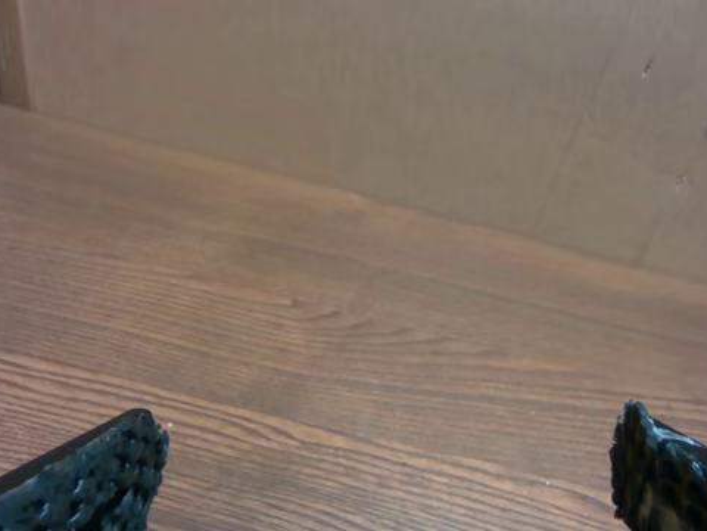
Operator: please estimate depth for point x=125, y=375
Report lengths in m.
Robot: 0.309 m
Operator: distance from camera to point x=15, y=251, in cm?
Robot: 39.6 cm
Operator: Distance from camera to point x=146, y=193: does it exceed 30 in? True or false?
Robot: false
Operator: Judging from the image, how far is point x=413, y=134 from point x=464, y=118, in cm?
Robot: 6.4 cm
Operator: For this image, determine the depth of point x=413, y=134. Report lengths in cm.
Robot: 57.9 cm
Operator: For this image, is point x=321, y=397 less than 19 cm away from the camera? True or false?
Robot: false
